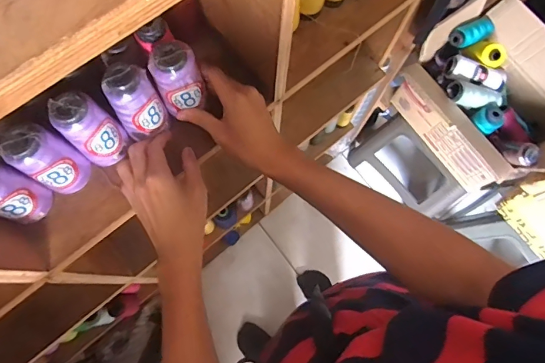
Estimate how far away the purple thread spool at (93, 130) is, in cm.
42.7
